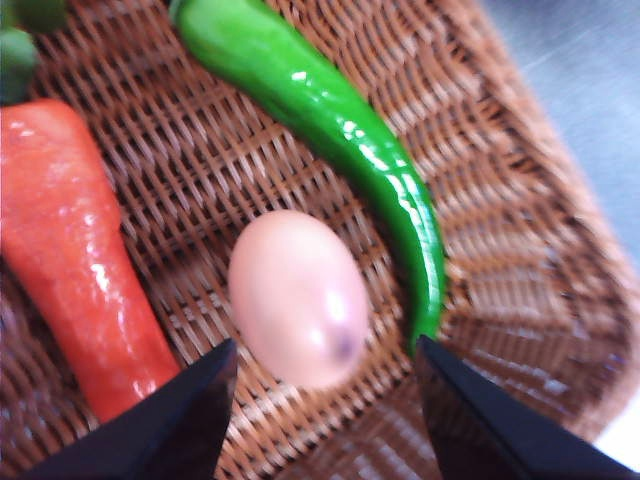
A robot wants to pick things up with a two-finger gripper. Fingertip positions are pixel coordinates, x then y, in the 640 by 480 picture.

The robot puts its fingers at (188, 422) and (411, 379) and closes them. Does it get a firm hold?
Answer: No

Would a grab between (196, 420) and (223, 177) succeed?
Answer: No

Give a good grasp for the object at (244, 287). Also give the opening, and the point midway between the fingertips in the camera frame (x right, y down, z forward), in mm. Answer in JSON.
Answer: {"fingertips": [[197, 307], [370, 283]], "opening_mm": 66, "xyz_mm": [-16, 21, 170]}

